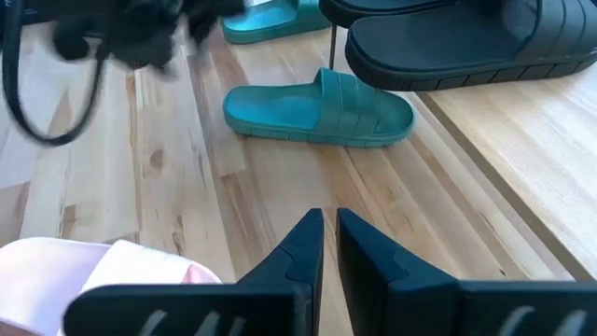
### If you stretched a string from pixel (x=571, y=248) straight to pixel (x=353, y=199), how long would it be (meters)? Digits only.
0.214

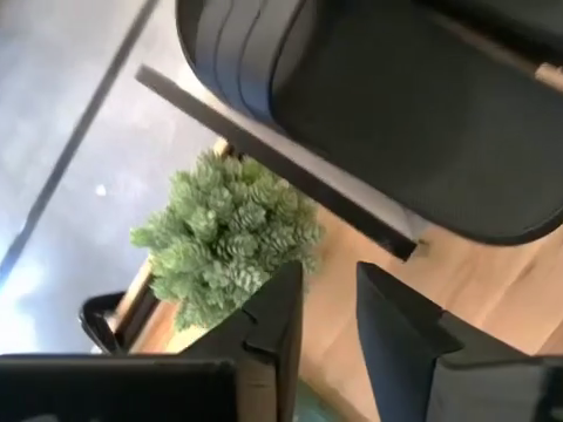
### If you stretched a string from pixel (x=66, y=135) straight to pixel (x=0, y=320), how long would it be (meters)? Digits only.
0.993

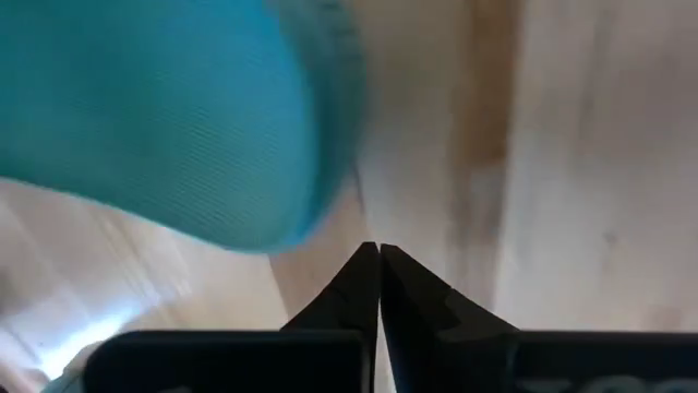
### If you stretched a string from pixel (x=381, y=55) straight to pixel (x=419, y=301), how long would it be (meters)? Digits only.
0.062

